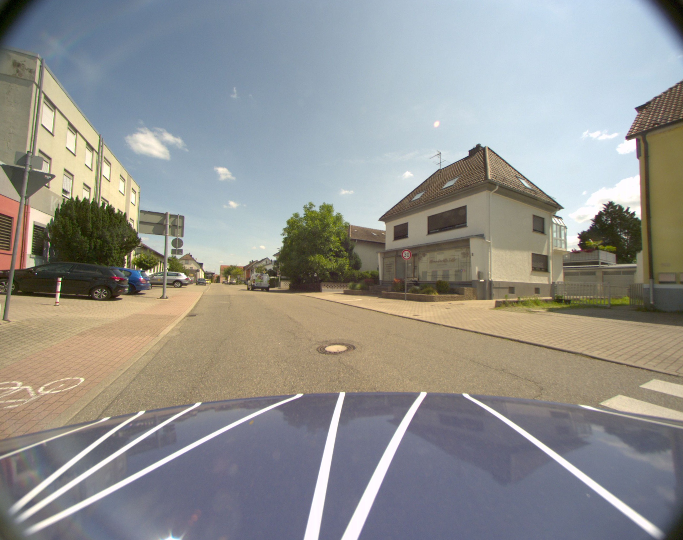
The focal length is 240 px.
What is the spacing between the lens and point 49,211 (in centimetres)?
1310

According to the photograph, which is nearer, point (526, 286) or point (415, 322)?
point (415, 322)

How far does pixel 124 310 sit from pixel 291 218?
69.6 ft

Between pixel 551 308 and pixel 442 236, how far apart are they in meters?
8.47

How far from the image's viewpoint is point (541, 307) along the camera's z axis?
11093mm

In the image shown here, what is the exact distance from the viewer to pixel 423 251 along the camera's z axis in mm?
18843

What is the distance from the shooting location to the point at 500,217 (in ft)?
51.9

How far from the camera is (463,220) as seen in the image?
16689mm

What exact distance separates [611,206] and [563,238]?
5954 centimetres

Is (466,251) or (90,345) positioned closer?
(90,345)

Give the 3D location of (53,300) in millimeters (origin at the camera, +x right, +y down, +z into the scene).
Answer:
(-11643, 1123, 9659)

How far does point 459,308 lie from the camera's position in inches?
425

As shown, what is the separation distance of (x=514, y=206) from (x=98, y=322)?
22.3 metres

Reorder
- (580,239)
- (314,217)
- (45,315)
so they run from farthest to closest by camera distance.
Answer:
(580,239) > (314,217) > (45,315)

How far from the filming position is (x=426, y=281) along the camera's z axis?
1853 centimetres

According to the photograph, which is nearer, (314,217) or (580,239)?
(314,217)

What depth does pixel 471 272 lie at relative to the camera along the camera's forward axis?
15.4 meters

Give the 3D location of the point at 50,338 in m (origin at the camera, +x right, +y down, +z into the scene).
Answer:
(-6.39, 1.43, 5.24)

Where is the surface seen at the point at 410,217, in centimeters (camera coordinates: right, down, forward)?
(596, -485, 2114)

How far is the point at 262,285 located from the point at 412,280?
14792 millimetres

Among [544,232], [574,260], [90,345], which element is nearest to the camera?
[90,345]

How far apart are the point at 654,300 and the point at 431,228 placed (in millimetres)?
11973

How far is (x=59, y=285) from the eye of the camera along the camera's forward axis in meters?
9.46
